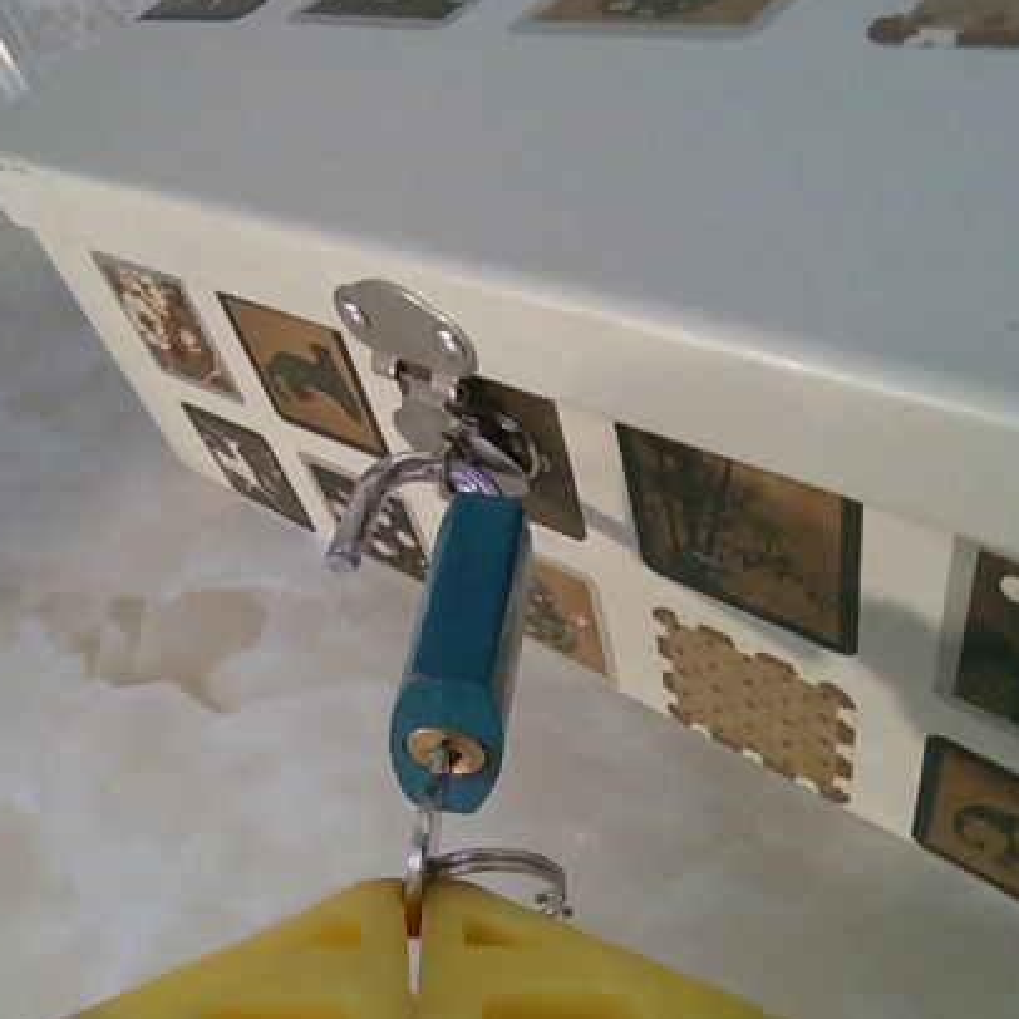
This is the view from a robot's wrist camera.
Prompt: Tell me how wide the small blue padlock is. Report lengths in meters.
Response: 0.010 meters

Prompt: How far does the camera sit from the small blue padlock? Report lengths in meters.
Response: 0.091 meters

